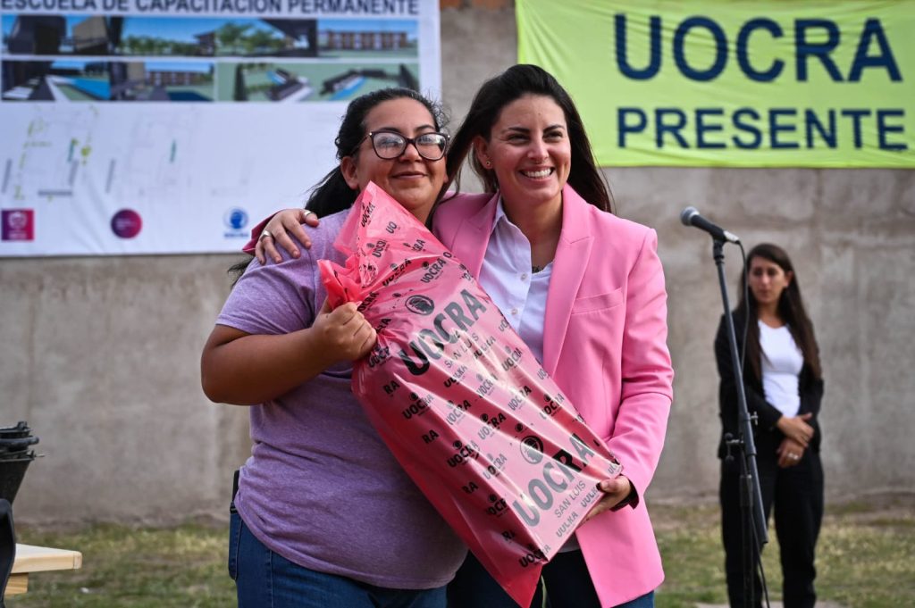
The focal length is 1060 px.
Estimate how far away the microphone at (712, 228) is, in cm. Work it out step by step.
Opposite edges: (680, 213), (740, 241)
Physical size across the line of sight ≈ 24.2 cm
Size in the image = sqrt((740 - 680)^2 + (241 - 213)^2) = 66 px
Distance = focal length * physical size / size in the image = 1060 * 24.2 / 66 = 388.7 cm
